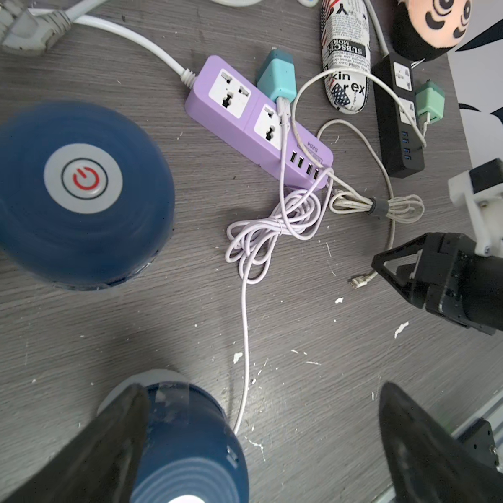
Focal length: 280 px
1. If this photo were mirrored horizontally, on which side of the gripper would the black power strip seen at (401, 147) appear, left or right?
left
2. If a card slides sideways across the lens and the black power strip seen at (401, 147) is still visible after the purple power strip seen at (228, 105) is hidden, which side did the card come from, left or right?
left
